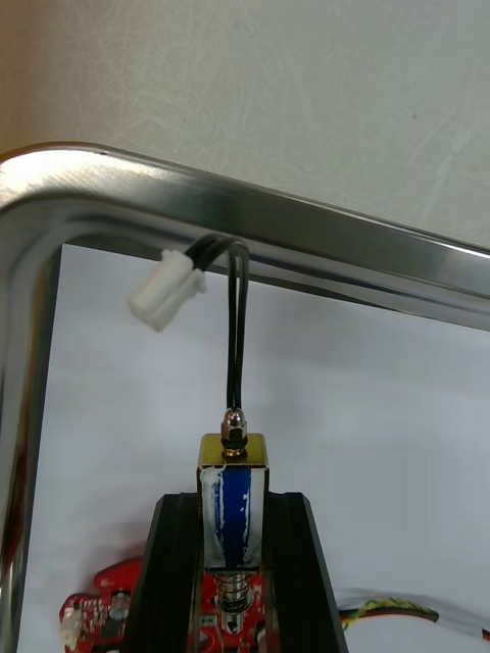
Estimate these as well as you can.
please estimate depth for the tray at 306,219
Give it in centimeters. No need to be exact. -> 9
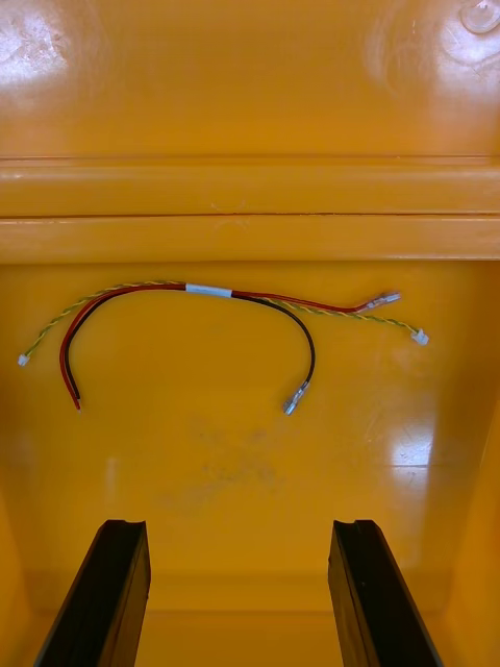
please estimate depth for the surface at 36,609
Give it in centimeters. No need to be exact. -> 30
